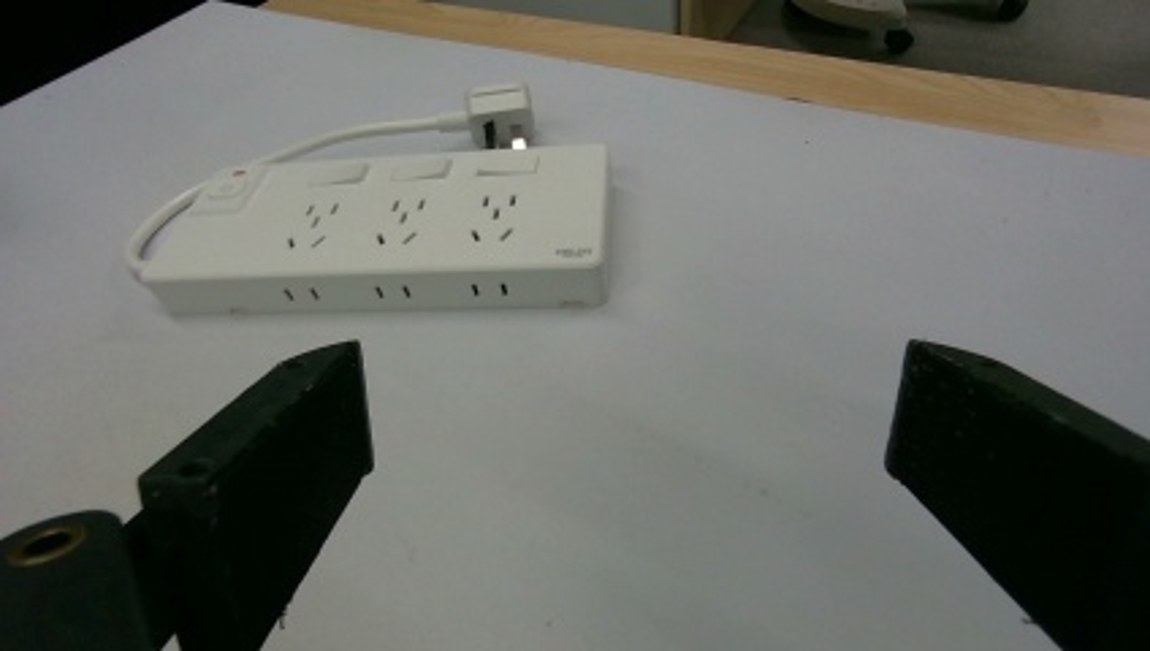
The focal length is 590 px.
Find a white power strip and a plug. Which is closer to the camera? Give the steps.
White power strip: at (467, 229), depth ≈ 26.0 cm
Plug: at (500, 115), depth ≈ 31.5 cm
Depths: 26.0 < 31.5
Closer to the camera: white power strip
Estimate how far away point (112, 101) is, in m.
0.452
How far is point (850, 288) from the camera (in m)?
0.245
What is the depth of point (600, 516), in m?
0.195
